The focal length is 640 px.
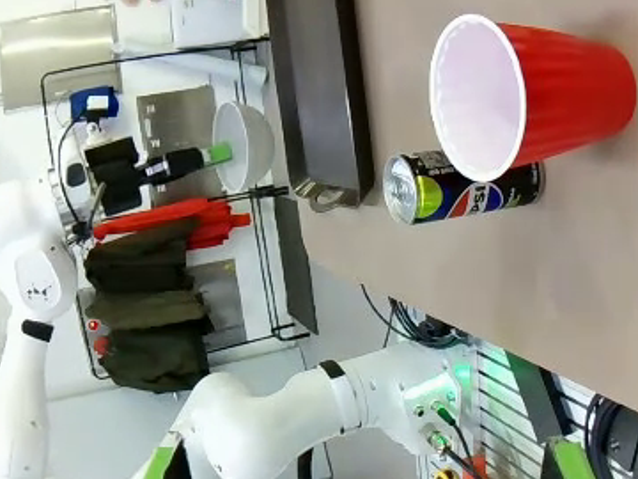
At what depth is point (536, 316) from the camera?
1.692 ft

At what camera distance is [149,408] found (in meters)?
4.446

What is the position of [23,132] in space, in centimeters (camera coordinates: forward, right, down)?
(388.5, -193.4, -71.8)

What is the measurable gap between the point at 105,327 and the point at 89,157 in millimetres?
3725

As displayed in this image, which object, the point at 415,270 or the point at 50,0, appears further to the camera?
the point at 50,0

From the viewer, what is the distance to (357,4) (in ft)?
2.378

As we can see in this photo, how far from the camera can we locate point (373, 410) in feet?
3.085

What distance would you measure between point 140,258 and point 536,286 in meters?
4.028

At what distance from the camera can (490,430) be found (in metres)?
0.882

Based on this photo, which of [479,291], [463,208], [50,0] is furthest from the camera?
[50,0]

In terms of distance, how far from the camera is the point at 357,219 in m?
0.847

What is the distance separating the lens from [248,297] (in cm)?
456.3

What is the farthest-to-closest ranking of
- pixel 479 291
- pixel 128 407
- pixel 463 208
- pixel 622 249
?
pixel 128 407 > pixel 479 291 > pixel 463 208 > pixel 622 249

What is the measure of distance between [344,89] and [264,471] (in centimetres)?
52.8

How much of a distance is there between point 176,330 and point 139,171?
3707 mm

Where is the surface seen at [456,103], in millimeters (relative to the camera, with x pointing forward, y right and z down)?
(403, 88, -88)

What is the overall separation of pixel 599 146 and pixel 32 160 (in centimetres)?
410.6

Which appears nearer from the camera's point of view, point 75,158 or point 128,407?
point 75,158

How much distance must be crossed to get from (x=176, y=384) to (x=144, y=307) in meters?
0.584

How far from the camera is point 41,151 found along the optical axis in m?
3.935

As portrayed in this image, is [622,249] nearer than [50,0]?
Yes

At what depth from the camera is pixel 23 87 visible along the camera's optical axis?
3.844 m

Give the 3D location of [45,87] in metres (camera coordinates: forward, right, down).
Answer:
(3.884, -1.793, -1.004)
